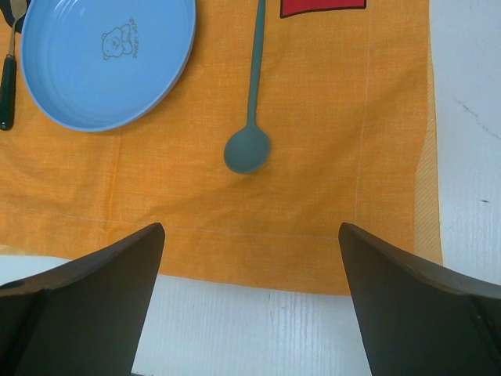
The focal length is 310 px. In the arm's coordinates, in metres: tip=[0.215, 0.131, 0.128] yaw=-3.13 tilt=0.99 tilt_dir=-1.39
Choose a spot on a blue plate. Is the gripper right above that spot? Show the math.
Blue plate: at (102, 60)
Going straight down, the gripper lands at: (284, 224)
Gap right in the picture ≈ -0.190 m
Gap up in the picture ≈ 0.171 m
Picture right, in the arm's axes = (cos(yaw), sin(yaw)) = (cos(-3.13), sin(-3.13)) = (-1.000, -0.012)
Picture up, in the arm's axes = (-sin(yaw), cos(yaw)) = (0.012, -1.000)
Move = gap right · picture right + gap up · picture up = -0.190 · (-1.000, -0.012) + 0.171 · (0.012, -1.000) = (0.192, -0.169) m
Goal = tip + move = (0.215, 0.131) + (0.192, -0.169) = (0.407, -0.038) m
Distance to move = √(0.192² + (-0.169)²) = 0.256 m
Lined up (within 0.02 m)? 0.256 ≥ 0.02, so no
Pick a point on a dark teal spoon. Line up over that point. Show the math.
Dark teal spoon: at (247, 148)
Going straight down, the gripper lands at: (284, 224)
Gap right in the picture ≈ -0.032 m
Gap up in the picture ≈ 0.067 m
Picture right, in the arm's axes = (cos(yaw), sin(yaw)) = (cos(-3.13), sin(-3.13)) = (-1.000, -0.012)
Picture up, in the arm's axes = (-sin(yaw), cos(yaw)) = (0.012, -1.000)
Move = gap right · picture right + gap up · picture up = -0.032 · (-1.000, -0.012) + 0.067 · (0.012, -1.000) = (0.033, -0.067) m
Goal = tip + move = (0.215, 0.131) + (0.033, -0.067) = (0.248, 0.064) m
Distance to move = √(0.033² + (-0.067)²) = 0.075 m
Lined up to begin with (within 0.02 m)? 0.075 ≥ 0.02, so no
